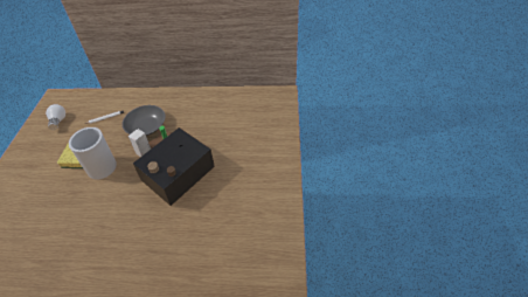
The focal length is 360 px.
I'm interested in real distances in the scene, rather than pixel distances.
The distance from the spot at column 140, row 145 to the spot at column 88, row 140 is 12.4 centimeters.
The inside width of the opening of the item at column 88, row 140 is 6.5 centimeters.
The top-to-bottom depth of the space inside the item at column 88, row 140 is 10.2 centimeters.
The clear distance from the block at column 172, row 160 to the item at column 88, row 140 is 8.0 centimeters.
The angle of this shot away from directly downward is 40°.
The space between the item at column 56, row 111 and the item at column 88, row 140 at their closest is 16.3 centimeters.
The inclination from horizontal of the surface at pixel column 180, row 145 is 0°.
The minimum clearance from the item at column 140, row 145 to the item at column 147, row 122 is 1.4 centimeters.
